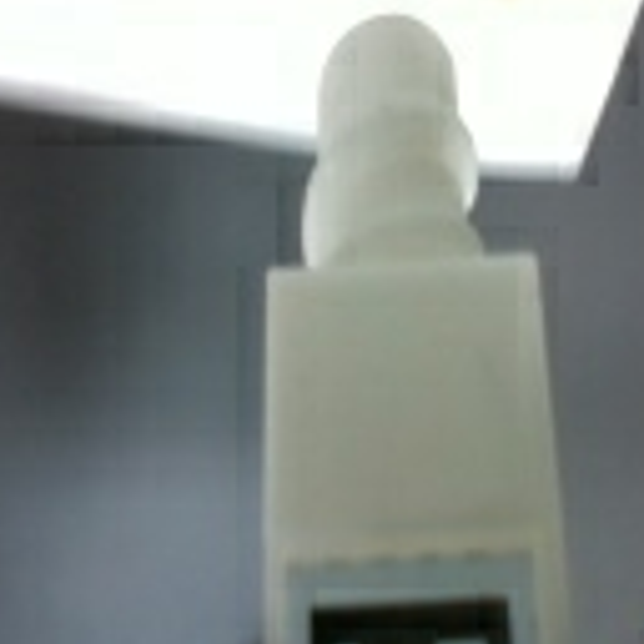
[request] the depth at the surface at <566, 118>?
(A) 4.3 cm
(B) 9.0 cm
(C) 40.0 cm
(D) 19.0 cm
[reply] D
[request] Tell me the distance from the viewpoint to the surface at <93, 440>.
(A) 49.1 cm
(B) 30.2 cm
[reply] B
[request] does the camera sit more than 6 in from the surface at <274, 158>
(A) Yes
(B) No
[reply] A
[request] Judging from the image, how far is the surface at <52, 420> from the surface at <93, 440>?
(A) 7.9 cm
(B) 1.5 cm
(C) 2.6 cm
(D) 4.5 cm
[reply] B
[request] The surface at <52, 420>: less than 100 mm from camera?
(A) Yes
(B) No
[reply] B
